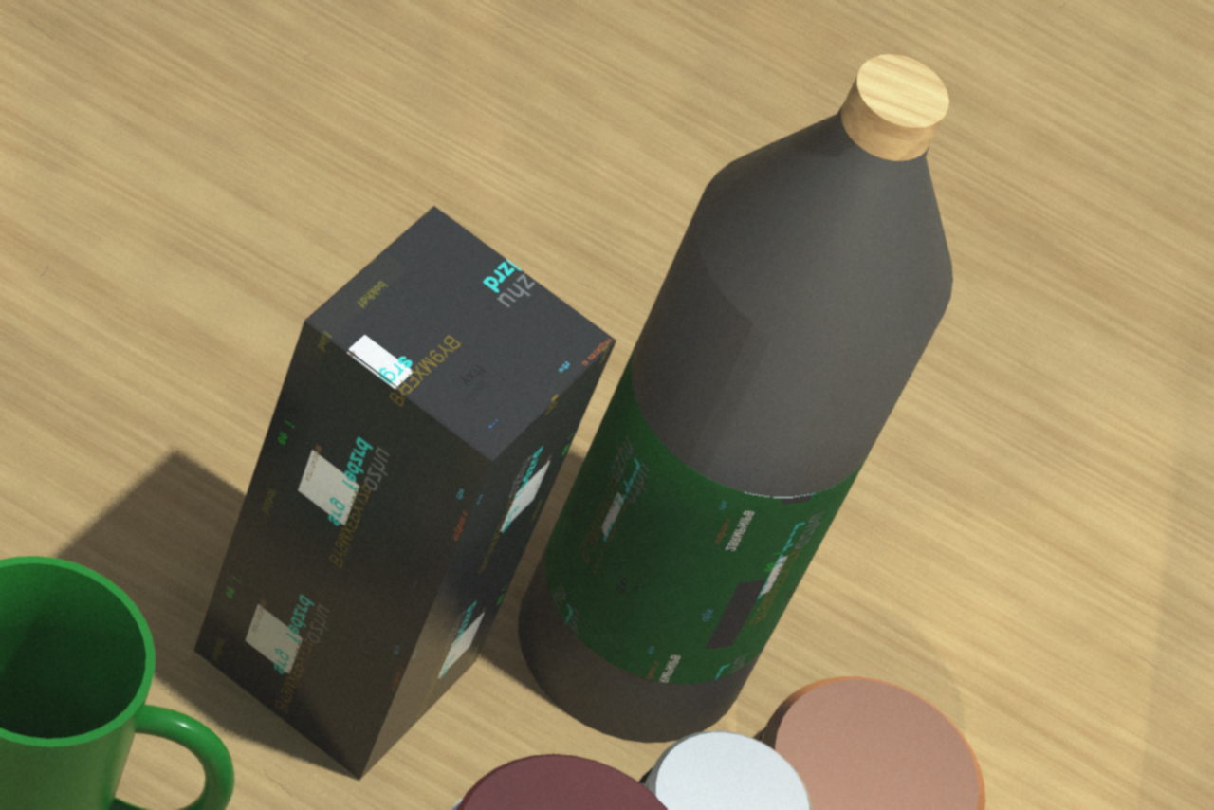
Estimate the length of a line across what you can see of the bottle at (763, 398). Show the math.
Real size ≈ 8.6 cm
Endpoints: (638, 336), (869, 452)
Size in the image = √((869 − 638)² + (452 − 336)²) = 258 px
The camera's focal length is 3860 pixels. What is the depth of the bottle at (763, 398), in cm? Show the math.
Depth = focal length × real size / size in the image = 3860 × 8.6 / 258 = 128.7 cm
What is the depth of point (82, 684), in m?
1.301
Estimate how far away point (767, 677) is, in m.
1.440
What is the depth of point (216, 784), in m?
1.266
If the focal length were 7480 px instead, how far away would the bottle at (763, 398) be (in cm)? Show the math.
Depth = focal length × real size / size in the image = 7480 × 8.6 / 258 = 249.3 cm
